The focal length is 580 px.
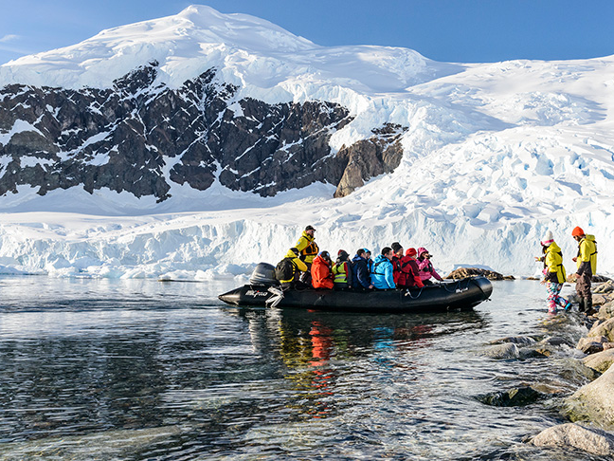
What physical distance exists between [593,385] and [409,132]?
157 ft

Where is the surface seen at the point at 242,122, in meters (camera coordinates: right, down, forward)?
(-7.93, -13.15, 70.70)

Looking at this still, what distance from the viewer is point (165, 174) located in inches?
2713

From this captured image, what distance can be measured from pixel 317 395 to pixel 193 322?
6.84 metres

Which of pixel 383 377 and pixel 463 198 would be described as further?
pixel 463 198

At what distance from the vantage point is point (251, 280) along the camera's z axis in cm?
1496

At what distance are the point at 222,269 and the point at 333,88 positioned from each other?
117ft

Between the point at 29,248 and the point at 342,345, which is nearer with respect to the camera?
the point at 342,345

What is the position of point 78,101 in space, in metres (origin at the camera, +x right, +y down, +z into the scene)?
(-28.17, -15.92, 71.23)

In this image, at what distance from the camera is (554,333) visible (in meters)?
9.76

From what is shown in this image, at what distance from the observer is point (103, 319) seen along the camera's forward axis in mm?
12288

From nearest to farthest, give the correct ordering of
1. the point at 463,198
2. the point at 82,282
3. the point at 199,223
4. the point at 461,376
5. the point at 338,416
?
1. the point at 338,416
2. the point at 461,376
3. the point at 82,282
4. the point at 463,198
5. the point at 199,223

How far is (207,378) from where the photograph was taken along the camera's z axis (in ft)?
20.8

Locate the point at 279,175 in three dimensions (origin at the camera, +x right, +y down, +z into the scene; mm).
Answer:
(-3093, -6353, 66255)

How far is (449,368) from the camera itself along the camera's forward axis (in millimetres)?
6896

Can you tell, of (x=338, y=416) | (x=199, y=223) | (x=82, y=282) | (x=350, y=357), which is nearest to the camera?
(x=338, y=416)

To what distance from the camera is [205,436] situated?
4.34 m

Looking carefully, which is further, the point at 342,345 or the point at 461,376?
the point at 342,345

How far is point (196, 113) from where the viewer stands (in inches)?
2853

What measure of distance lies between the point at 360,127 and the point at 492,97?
14034mm

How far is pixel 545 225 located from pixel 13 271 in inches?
1183

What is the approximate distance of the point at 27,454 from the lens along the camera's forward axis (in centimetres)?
394

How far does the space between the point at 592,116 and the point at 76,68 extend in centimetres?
5946
